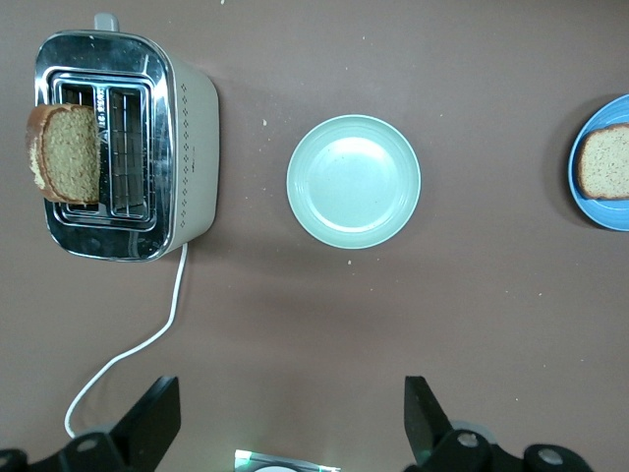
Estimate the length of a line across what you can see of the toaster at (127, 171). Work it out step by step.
Real size ≈ 24.3 cm
Endpoints: (127, 33), (127, 260)
Size in pixels = 260 - 33 = 227 px
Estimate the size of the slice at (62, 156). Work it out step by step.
Real size ≈ 10.0 cm
Endpoints: (62, 104), (62, 202)
Size in pixels = 202 - 104 = 98 px
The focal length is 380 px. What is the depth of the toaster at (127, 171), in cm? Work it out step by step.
Depth = focal length * real size / size in pixels = 380 * 24.3 / 227 = 40.7 cm
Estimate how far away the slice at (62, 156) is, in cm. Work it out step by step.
Depth = focal length * real size / size in pixels = 380 * 10.0 / 98 = 38.8 cm
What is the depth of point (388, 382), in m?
0.660
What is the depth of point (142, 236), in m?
0.434
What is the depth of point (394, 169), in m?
0.575
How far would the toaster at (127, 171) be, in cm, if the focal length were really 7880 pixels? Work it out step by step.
Depth = focal length * real size / size in pixels = 7880 * 24.3 / 227 = 843.5 cm
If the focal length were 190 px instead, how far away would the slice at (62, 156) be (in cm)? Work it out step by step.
Depth = focal length * real size / size in pixels = 190 * 10.0 / 98 = 19.4 cm
